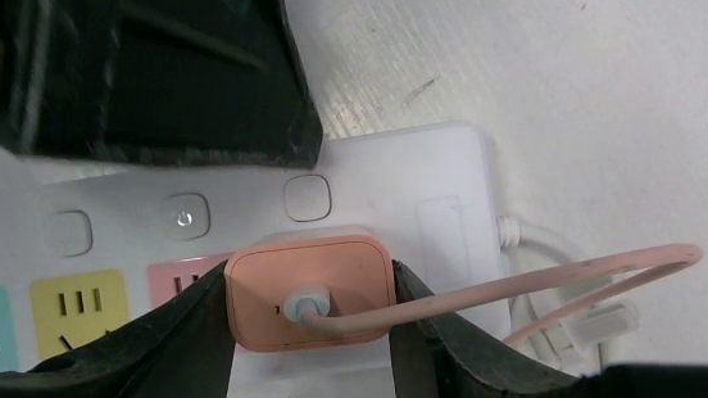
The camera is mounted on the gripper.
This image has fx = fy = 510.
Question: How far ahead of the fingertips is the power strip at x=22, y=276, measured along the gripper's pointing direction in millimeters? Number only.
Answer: 11

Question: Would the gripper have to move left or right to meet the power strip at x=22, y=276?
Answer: left

